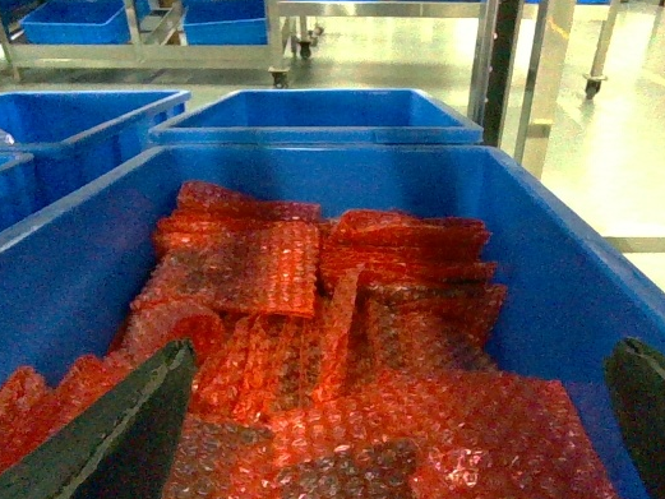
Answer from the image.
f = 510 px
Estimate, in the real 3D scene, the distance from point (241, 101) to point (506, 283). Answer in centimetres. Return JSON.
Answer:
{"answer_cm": 65.5}
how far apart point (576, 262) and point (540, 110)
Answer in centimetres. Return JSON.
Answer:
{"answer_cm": 54.8}
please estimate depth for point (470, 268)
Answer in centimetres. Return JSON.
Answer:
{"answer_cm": 42.6}
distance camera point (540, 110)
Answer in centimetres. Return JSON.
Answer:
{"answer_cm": 75.3}
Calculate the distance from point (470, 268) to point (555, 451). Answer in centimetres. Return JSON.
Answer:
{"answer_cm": 21.5}
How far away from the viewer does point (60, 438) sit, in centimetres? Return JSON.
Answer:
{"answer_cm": 7.2}
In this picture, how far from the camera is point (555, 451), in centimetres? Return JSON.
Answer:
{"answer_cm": 22.5}
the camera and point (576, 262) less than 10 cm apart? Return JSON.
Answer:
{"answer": false}
